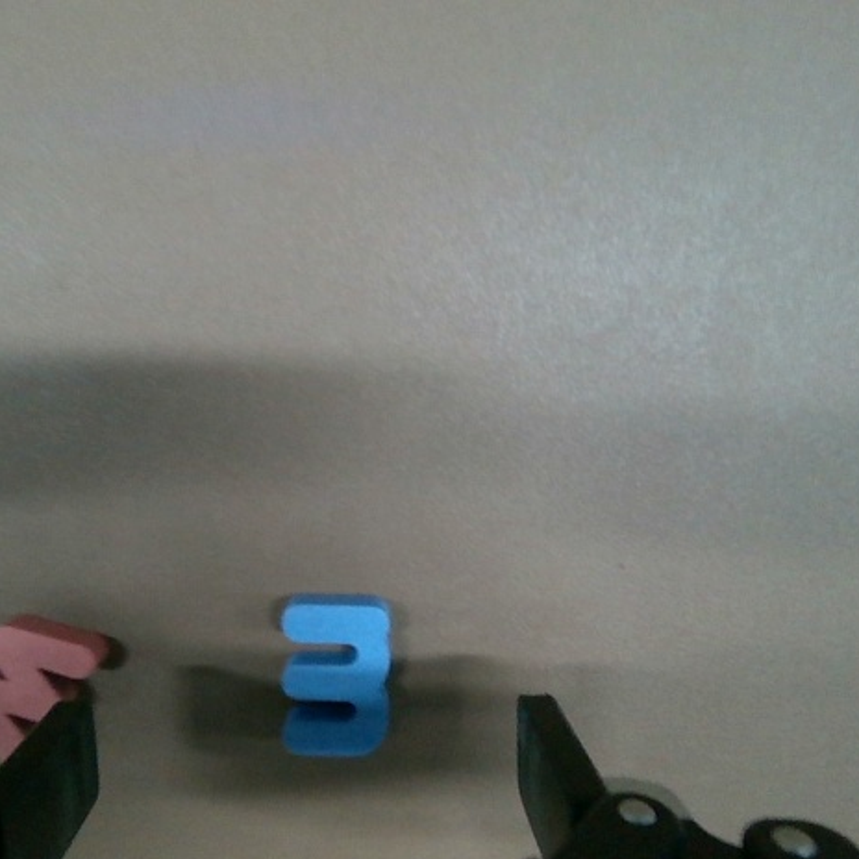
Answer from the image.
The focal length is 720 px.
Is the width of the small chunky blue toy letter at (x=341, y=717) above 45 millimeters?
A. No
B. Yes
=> A. No
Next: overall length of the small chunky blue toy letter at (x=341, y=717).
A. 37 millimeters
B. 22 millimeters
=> A. 37 millimeters
